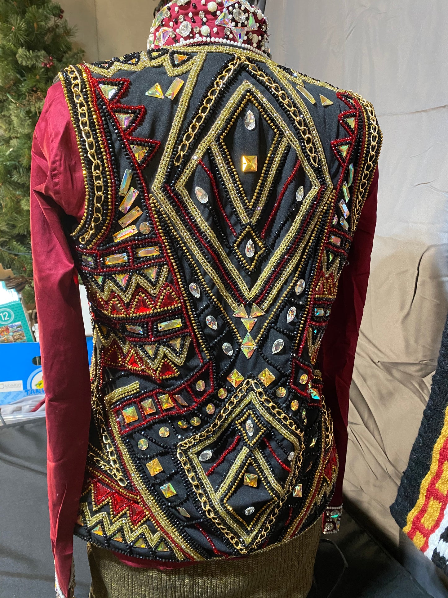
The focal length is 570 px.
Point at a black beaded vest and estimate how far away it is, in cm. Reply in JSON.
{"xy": [210, 295], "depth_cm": 58.8}
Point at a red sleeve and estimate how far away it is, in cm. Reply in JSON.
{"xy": [348, 329], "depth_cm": 76.6}
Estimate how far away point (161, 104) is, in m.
0.544
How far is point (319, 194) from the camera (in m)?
0.604
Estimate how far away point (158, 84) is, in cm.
54.5
